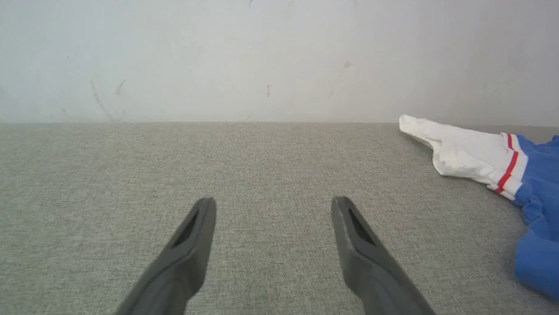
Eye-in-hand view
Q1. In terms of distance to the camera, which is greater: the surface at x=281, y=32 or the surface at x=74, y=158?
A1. Between the surface at x=281, y=32 and the surface at x=74, y=158, the one lying at greater depth is the surface at x=281, y=32.

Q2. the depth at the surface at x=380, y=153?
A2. The photo places the surface at x=380, y=153 at a depth of 30.7 centimeters.

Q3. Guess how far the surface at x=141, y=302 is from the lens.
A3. From the lens, the surface at x=141, y=302 is about 6.5 centimeters away.

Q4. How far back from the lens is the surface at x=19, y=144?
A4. Relative to the camera, the surface at x=19, y=144 sits at a depth of 29.0 centimeters.

